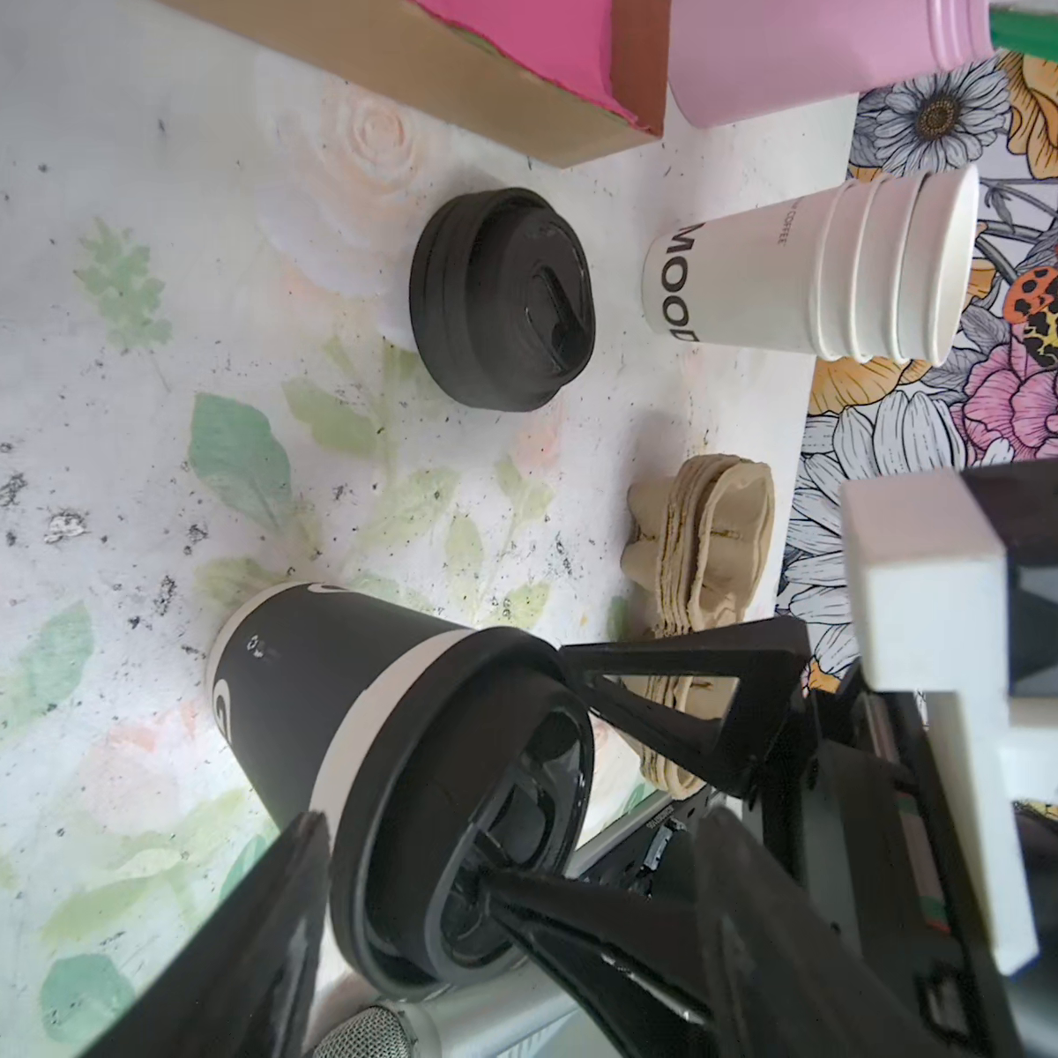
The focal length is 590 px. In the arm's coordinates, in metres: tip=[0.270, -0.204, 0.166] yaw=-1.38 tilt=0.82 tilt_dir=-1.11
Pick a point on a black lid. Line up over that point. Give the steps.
Black lid: at (388, 805)
Spot straight below the gripper: (180, 578)
Offset right in the picture ≈ 0.003 m
Offset up in the picture ≈ -0.021 m
Picture right, in the arm's axes = (cos(yaw), sin(yaw)) = (cos(-1.38), sin(-1.38)) = (0.190, -0.982)
Picture up, in the arm's axes = (-sin(yaw), cos(yaw)) = (0.982, 0.190)
Move = offset right × picture right + offset up × picture up = 0.003 × (0.190, -0.982) + (-0.021) × (0.982, 0.190) = (-0.020, -0.007) m
Target = tip + move = (0.270, -0.204) + (-0.020, -0.007) = (0.250, -0.211) m
Distance to move = √((-0.020)² + (-0.007)²) = 0.021 m
Lined up already (within 0.02 m)? 0.021 ≥ 0.02, so no
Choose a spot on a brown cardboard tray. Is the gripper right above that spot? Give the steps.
Brown cardboard tray: at (424, 82)
Spot straight below the gripper: (180, 578)
Offset right in the picture ≈ 0.099 m
Offset up in the picture ≈ 0.157 m
Picture right, in the arm's axes = (cos(yaw), sin(yaw)) = (cos(-1.38), sin(-1.38)) = (0.190, -0.982)
Picture up, in the arm's axes = (-sin(yaw), cos(yaw)) = (0.982, 0.190)
Move = offset right × picture right + offset up × picture up = 0.099 × (0.190, -0.982) + 0.157 × (0.982, 0.190) = (0.173, -0.067) m
Target = tip + move = (0.270, -0.204) + (0.173, -0.067) = (0.443, -0.271) m
Distance to move = √(0.173² + (-0.067)²) = 0.186 m
Lined up (within 0.02 m)? 0.186 ≥ 0.02, so no
